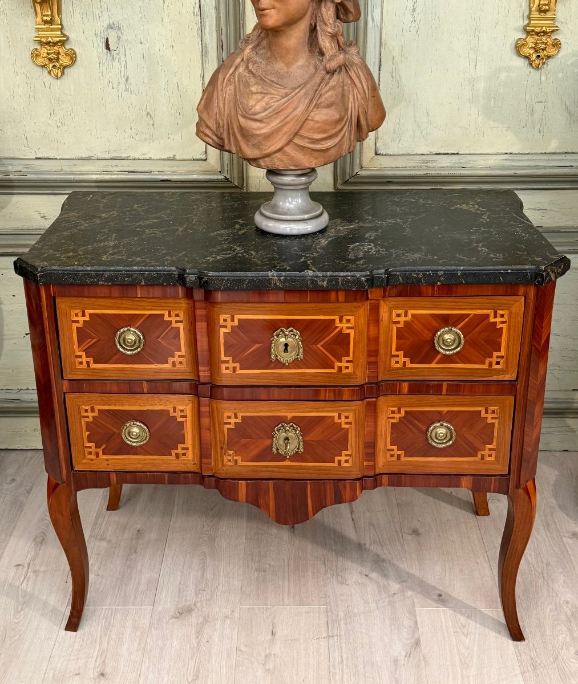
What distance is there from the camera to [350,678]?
2.24 meters

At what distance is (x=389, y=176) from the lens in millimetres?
2744

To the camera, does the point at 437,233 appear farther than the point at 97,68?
No

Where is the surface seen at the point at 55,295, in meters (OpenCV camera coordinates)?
(-0.55, -0.11, 2.02)

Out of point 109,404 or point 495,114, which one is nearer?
point 109,404

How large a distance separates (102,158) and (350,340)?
118 centimetres

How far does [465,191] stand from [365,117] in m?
0.49

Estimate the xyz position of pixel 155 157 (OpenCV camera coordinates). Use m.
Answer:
(-0.43, -0.59, 2.76)

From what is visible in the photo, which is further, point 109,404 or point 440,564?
point 440,564

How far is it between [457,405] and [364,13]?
1.21m

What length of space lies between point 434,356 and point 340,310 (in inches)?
10.1

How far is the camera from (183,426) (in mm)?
2164

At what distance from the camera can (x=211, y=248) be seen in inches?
83.8

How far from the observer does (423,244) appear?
2121 mm

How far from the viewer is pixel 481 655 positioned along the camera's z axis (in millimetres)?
2311

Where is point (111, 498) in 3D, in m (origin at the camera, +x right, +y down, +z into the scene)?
(-0.59, 0.52, 2.86)

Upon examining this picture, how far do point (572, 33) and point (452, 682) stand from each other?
1885 mm

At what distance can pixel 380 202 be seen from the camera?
2443mm

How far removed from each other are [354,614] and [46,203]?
1617 millimetres

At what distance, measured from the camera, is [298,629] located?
2.40 metres

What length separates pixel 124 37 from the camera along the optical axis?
2607 millimetres
